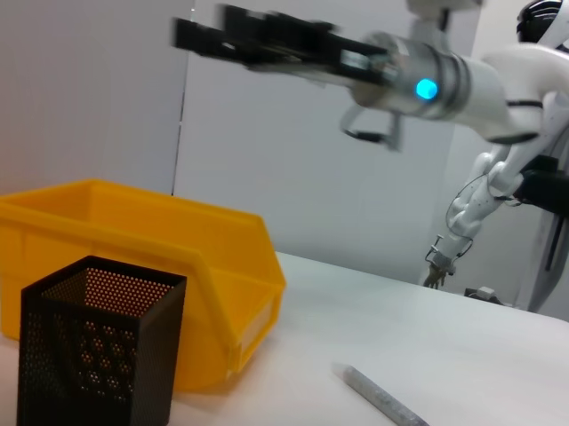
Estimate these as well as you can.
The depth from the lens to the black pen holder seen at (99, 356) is 11.9 inches.
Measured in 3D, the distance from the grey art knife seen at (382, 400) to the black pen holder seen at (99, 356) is 9.5 inches.
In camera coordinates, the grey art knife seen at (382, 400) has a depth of 17.3 inches.
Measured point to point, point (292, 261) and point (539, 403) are 14.8 inches apart.
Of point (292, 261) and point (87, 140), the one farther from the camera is point (292, 261).
